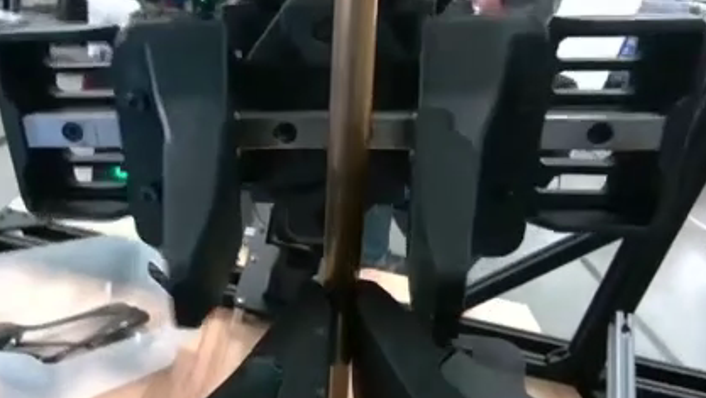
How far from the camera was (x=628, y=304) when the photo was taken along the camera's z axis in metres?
0.648

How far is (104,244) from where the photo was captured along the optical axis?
57.3 centimetres

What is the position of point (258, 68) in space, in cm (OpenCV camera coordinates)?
(-2.6, -3.5, 14.8)

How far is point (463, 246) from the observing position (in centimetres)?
10.6

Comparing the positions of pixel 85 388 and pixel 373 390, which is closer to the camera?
pixel 373 390

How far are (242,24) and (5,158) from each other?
3259 mm

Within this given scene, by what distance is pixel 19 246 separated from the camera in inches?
23.92

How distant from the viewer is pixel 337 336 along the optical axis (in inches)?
3.57

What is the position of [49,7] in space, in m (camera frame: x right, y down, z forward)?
(-2.900, -1.839, 4.963)

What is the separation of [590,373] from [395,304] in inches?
26.26

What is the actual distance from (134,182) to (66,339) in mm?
438

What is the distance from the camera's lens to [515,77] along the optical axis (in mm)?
128

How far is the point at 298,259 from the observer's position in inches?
24.89

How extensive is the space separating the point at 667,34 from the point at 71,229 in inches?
27.09

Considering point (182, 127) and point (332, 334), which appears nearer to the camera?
point (332, 334)

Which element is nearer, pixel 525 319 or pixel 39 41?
pixel 39 41

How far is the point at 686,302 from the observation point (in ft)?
10.648

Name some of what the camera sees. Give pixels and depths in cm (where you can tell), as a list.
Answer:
- clear tray [63, 336]
- gold utensil [353, 92]: 10.0 cm
